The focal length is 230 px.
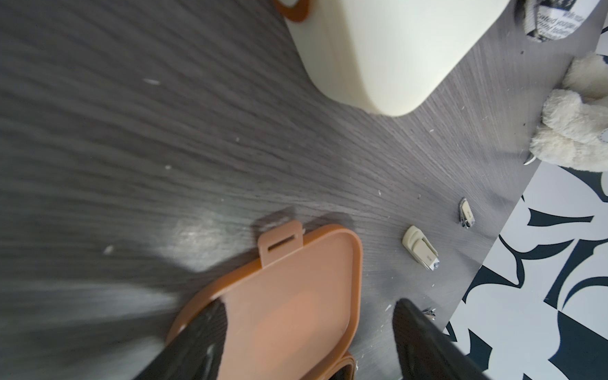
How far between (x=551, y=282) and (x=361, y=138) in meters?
0.76

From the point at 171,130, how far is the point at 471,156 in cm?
26.1

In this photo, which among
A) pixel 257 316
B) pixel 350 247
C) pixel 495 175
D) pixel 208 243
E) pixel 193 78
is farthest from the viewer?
pixel 495 175

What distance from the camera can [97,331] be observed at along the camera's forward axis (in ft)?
0.24

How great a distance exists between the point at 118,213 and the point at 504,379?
0.87m

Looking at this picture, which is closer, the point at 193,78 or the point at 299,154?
the point at 193,78

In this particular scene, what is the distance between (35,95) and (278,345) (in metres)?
0.13

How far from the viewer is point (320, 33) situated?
0.06 m

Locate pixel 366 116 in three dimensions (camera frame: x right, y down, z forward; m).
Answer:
(0.030, -0.034, 0.111)

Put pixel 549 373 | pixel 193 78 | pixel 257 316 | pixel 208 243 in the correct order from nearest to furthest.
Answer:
pixel 193 78 < pixel 208 243 < pixel 257 316 < pixel 549 373

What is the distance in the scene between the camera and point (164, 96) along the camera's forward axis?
0.197ft

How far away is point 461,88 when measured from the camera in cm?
15.9

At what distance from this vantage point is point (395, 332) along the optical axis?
0.314 feet

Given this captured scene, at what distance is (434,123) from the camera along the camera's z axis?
155 mm

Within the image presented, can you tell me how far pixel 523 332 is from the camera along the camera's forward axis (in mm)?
576

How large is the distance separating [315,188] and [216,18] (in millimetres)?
71

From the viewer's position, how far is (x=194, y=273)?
0.09m

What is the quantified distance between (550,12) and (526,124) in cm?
23.8

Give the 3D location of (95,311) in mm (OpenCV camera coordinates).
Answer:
(-64, 35, 71)

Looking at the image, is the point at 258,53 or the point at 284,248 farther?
the point at 284,248

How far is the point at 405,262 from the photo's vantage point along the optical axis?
22.8 centimetres

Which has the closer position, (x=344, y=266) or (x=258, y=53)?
(x=258, y=53)

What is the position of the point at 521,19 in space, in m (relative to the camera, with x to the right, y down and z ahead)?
(0.171, -0.126, 0.177)
